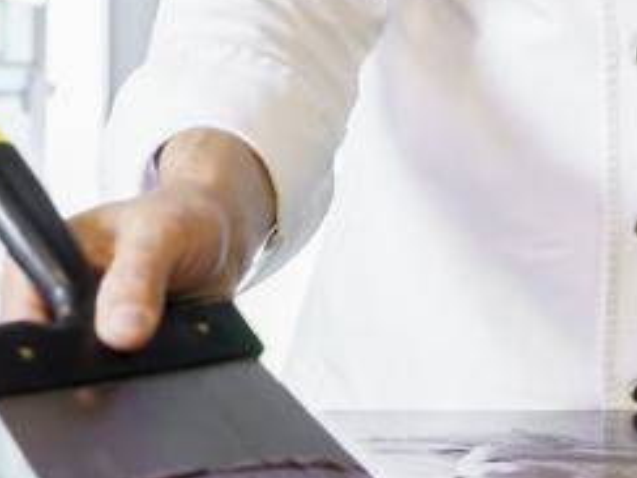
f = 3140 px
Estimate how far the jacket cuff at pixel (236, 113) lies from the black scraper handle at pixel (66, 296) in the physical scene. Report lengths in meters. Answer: 0.448 m
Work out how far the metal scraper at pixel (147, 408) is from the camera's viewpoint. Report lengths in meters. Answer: 1.347 m
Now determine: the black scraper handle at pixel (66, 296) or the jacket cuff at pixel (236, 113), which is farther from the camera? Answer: The jacket cuff
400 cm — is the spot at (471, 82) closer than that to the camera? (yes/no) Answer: Yes
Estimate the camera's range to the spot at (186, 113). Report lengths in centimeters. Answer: 176.8 cm
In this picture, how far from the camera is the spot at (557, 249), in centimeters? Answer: 206.5 cm
